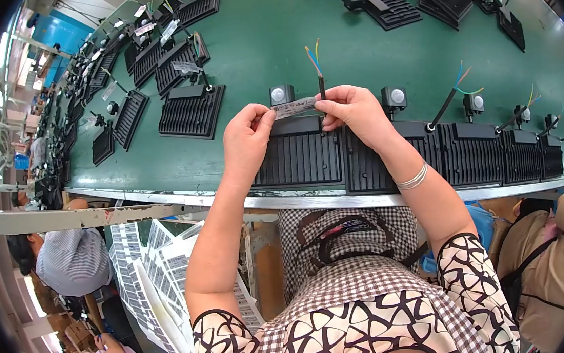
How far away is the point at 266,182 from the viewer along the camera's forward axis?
376 mm

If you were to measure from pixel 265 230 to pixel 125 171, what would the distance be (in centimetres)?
49.6

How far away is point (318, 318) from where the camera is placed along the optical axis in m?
0.195

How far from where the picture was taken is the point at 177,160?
0.456m

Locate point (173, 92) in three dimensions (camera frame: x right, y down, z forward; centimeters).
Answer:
(-28.0, -21.6, 45.3)

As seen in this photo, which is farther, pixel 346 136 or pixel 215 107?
pixel 215 107

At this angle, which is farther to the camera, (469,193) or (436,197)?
(469,193)

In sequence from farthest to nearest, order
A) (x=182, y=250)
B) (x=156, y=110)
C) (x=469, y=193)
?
(x=156, y=110), (x=182, y=250), (x=469, y=193)

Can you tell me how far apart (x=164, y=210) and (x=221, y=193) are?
0.237 metres

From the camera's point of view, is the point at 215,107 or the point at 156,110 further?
the point at 156,110

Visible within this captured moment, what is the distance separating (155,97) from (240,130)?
1.442 feet

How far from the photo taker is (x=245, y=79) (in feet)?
1.400

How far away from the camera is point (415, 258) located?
40.2 cm

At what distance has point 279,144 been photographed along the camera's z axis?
14.56 inches

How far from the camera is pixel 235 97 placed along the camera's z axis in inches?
16.90

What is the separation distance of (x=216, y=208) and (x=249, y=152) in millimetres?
93

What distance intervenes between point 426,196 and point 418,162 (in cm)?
5.0

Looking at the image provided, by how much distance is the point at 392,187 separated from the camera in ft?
1.050

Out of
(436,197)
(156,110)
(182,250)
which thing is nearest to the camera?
(436,197)

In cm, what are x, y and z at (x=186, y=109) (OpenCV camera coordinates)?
(-22.8, -15.8, 43.8)

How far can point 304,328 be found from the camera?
186 mm

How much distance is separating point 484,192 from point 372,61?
14.13 inches

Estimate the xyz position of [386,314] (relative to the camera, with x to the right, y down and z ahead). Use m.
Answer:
(0.116, 0.156, 0.174)
